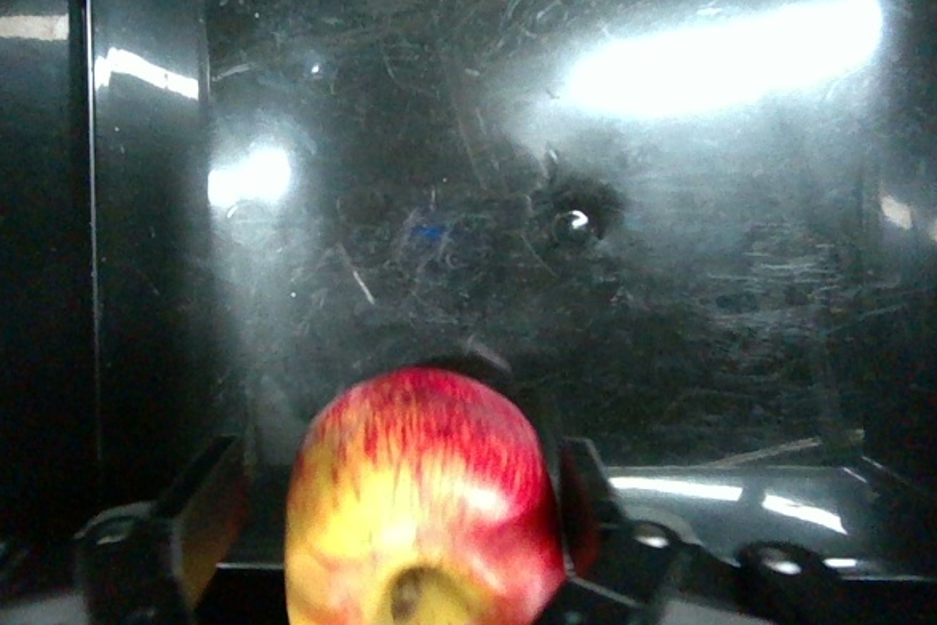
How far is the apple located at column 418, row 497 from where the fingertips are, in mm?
That's about 47 millimetres.
